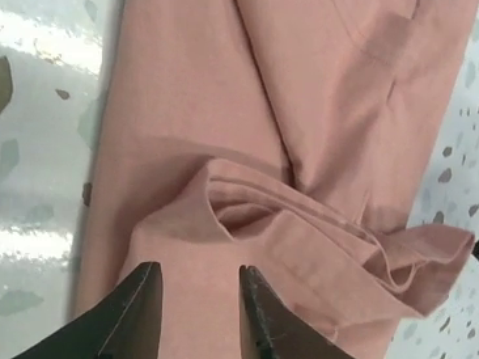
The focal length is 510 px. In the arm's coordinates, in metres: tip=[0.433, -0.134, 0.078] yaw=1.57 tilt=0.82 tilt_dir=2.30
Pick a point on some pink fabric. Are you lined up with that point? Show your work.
Pink fabric: at (301, 1)
Going straight down, the gripper lands at: (97, 209)
Gap right in the image ≈ 0.096 m
Gap up in the image ≈ 0.077 m
Image right, in the arm's axes = (cos(yaw), sin(yaw)) = (cos(1.57), sin(1.57)) = (0.001, 1.000)
Image up, in the arm's axes = (-sin(yaw), cos(yaw)) = (-1.000, 0.001)
Move = gap right × image right + gap up × image up = 0.096 × (0.001, 1.000) + 0.077 × (-1.000, 0.001) = (-0.077, 0.096) m
New position = tip + move = (0.433, -0.134) + (-0.077, 0.096) = (0.356, -0.038) m
Length of the move = √((-0.077)² + 0.096²) = 0.123 m
Lined up (within 0.02 m)? 0.123 ≥ 0.02, so no
